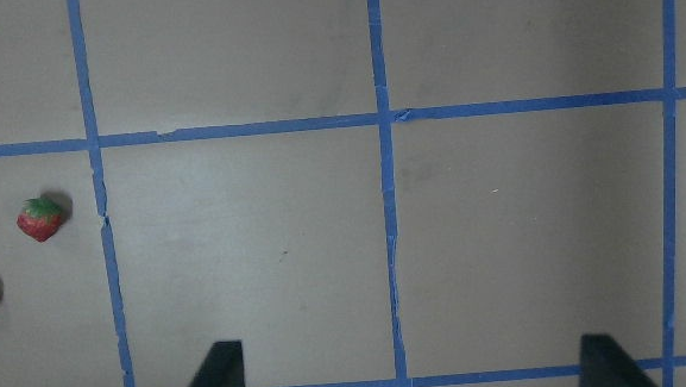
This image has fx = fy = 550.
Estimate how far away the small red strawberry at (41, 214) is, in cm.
42.9
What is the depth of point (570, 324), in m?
0.483
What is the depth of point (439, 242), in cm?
47.3
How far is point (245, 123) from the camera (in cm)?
45.9
